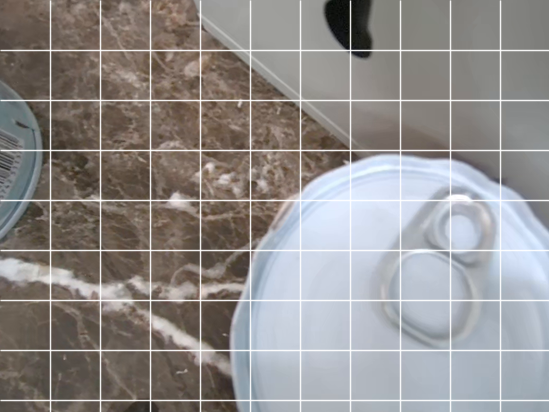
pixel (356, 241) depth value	75 mm
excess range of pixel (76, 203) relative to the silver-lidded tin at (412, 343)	84 mm
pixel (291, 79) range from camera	131 mm
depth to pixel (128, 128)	157 mm
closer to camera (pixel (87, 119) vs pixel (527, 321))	Pixel (527, 321)
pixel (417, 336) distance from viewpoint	68 mm
